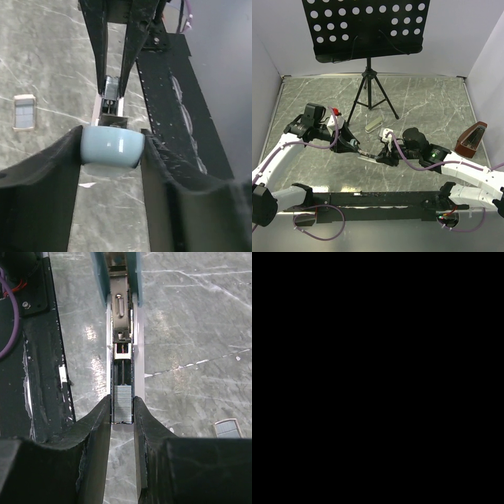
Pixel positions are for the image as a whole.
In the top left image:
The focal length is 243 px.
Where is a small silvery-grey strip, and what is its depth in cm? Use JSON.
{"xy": [25, 111], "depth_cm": 38.0}
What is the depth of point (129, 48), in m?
0.211
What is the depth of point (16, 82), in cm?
41.2
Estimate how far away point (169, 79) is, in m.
0.472
